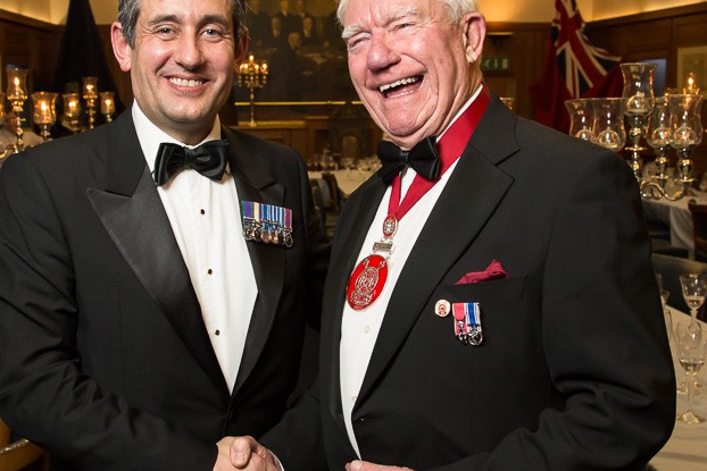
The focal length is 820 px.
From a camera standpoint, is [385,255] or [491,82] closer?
[385,255]

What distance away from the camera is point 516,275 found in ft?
4.76

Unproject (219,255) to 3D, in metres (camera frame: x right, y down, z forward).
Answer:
(-0.31, 0.05, 1.88)

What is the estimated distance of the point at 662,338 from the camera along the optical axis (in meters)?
1.40

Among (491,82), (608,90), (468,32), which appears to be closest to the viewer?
(468,32)

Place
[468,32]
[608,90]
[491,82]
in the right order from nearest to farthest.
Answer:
1. [468,32]
2. [608,90]
3. [491,82]

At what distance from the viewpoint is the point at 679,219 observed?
796 centimetres

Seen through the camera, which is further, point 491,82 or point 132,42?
point 491,82

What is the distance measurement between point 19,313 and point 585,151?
1164mm

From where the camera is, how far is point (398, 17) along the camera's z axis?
161 cm

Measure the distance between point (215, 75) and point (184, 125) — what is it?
0.14m

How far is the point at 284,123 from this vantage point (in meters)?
14.6

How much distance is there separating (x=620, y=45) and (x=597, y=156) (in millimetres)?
13707

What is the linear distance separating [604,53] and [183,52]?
12.0 meters

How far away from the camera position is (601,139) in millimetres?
3680

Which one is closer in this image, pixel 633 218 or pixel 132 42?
pixel 633 218

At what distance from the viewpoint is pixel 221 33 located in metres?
1.81

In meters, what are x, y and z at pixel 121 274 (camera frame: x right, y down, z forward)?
(-0.50, 0.08, 1.74)

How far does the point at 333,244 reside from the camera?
1946 millimetres

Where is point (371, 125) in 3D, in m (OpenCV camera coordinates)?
(0.30, -1.96, 14.55)

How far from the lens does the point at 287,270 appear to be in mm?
1935

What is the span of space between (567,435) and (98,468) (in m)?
0.90

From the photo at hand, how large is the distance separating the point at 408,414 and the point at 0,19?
1160cm
